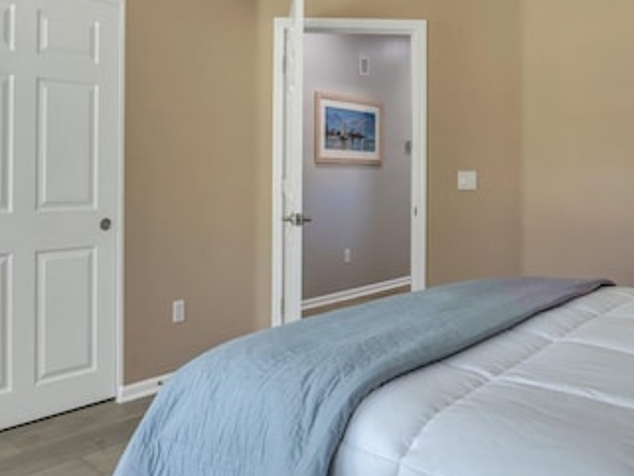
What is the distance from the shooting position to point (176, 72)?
292 centimetres

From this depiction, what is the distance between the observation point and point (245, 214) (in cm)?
333

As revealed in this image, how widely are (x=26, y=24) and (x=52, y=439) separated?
1.73 m

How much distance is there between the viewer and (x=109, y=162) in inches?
106

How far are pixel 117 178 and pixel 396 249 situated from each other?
121 inches

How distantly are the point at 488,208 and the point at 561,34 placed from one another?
1.06 metres

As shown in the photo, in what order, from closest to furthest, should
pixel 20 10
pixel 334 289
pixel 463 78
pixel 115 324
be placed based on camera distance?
pixel 20 10 → pixel 115 324 → pixel 463 78 → pixel 334 289

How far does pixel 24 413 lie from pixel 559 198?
2895mm

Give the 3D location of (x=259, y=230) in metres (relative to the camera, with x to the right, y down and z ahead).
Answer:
(-0.34, -0.06, 3.39)

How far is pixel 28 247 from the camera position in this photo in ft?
8.13

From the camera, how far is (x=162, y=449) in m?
1.23

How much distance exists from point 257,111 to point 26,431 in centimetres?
195

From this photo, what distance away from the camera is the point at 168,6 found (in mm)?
2853

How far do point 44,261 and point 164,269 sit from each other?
2.02 ft

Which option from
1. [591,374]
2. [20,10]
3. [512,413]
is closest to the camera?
[512,413]

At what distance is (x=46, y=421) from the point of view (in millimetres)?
2576

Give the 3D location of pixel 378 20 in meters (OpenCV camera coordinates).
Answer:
(0.35, -1.24, 3.21)

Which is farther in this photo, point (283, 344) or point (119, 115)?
point (119, 115)

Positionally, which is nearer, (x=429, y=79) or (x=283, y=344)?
(x=283, y=344)

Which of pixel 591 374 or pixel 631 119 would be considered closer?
pixel 591 374

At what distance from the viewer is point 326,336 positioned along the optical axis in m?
1.32

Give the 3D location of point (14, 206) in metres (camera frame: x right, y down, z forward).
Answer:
(-1.28, -0.14, 2.42)

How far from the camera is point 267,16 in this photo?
3.25 meters
